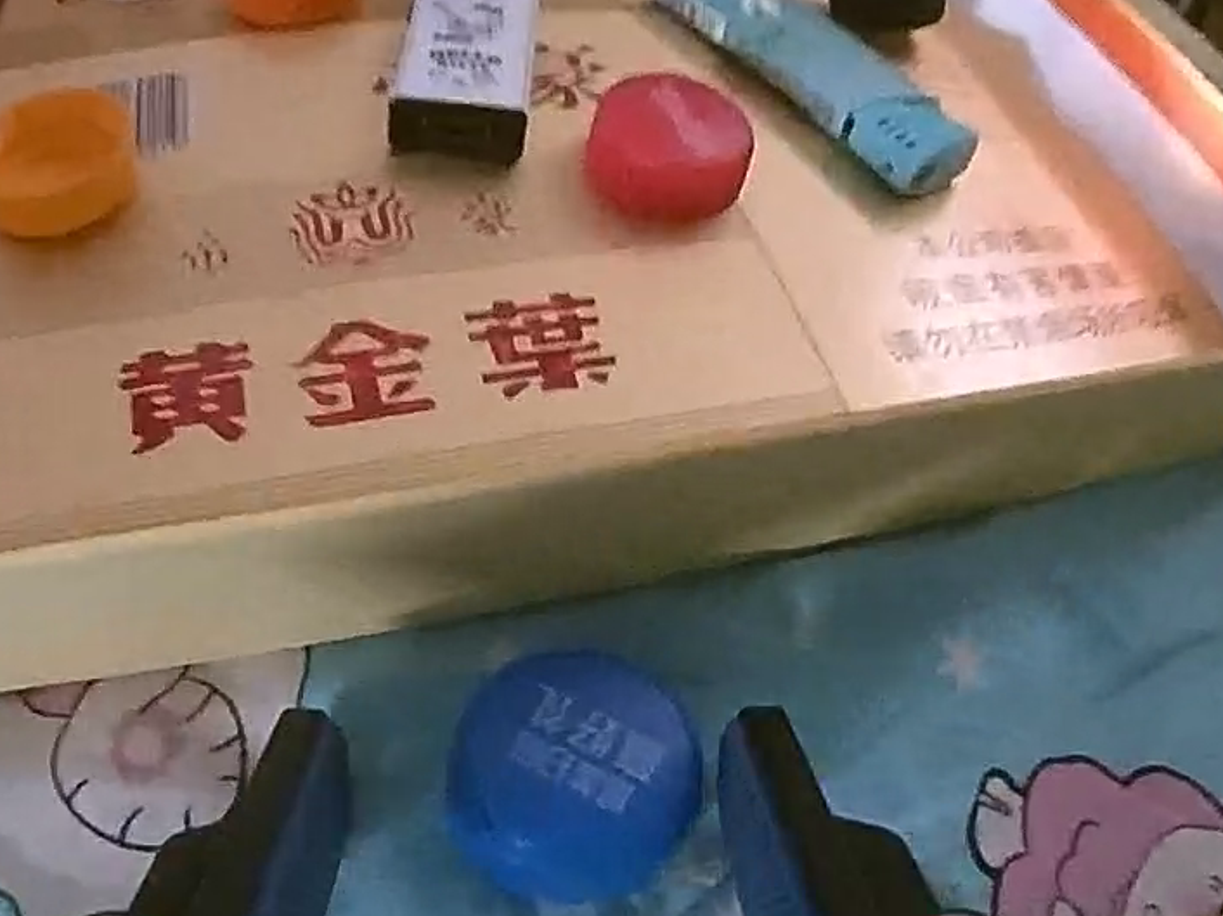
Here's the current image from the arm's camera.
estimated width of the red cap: 2.9 centimeters.
